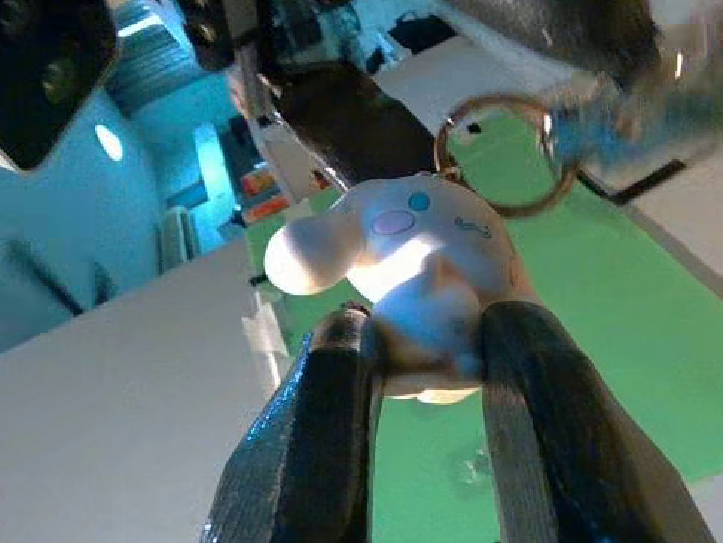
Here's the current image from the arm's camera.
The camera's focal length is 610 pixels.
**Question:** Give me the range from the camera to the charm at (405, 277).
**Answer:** Around 10.8 centimetres

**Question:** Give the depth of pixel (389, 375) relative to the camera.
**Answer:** Around 9.4 centimetres

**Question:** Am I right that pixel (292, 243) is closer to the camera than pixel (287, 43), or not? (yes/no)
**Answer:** Yes

